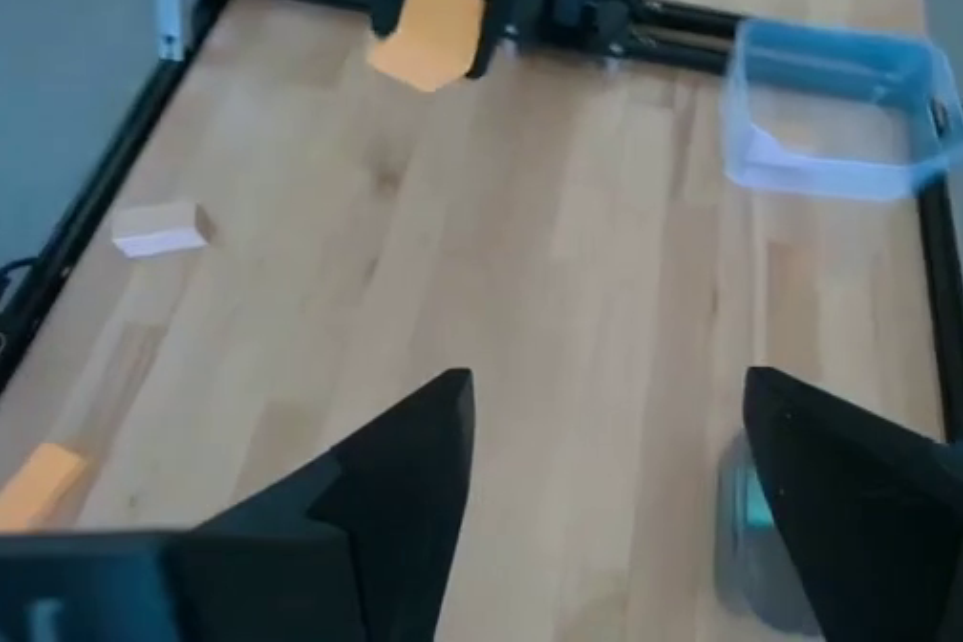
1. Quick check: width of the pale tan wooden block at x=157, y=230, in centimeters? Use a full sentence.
The estimated width of the pale tan wooden block at x=157, y=230 is 3.7 cm.
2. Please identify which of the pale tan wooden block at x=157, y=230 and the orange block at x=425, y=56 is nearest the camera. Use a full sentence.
When the pale tan wooden block at x=157, y=230 and the orange block at x=425, y=56 are compared by distance to the camera, the closer is the orange block.
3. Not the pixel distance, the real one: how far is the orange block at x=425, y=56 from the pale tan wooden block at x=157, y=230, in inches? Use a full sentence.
In the real scene, the orange block at x=425, y=56 and the pale tan wooden block at x=157, y=230 are separated by 15.3 in, point to point.
